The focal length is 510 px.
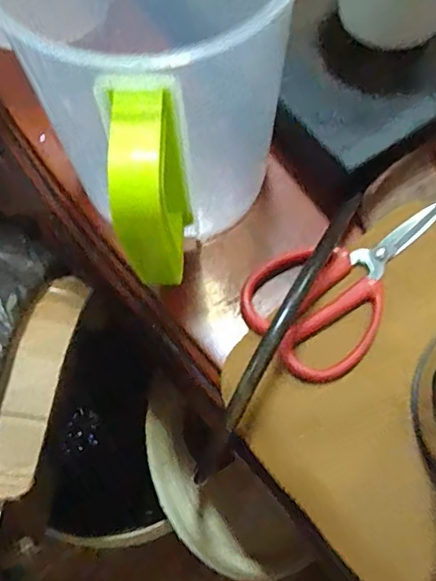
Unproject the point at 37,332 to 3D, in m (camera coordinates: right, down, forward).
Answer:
(-0.102, 0.025, 0.288)

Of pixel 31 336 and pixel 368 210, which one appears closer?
pixel 31 336

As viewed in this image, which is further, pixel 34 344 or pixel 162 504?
pixel 162 504

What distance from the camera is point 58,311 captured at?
1.002 feet

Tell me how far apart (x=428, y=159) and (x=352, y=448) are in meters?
0.19

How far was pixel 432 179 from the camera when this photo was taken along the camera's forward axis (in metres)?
0.34

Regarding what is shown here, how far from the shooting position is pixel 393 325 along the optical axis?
29.7 cm

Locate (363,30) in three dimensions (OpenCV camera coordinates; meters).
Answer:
(0.088, -0.154, 0.323)

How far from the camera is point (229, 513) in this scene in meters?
0.45

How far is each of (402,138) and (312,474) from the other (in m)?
0.20

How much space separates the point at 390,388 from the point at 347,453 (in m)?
0.04

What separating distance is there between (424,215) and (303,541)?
310mm

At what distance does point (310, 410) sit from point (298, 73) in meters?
0.20

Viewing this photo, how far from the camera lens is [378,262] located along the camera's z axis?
1.021ft

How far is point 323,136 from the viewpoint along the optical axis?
30.4cm

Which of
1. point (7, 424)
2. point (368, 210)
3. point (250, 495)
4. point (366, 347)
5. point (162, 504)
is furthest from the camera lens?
point (250, 495)

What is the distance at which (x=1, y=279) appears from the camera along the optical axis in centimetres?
28.5

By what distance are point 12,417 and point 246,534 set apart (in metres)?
0.28

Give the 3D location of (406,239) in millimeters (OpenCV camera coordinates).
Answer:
(117, -31, 318)

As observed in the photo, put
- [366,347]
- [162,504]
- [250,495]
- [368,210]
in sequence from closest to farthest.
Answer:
[366,347] → [368,210] → [162,504] → [250,495]

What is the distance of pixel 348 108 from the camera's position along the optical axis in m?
0.32

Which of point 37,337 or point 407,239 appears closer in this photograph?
point 37,337

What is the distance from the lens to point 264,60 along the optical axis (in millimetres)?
278
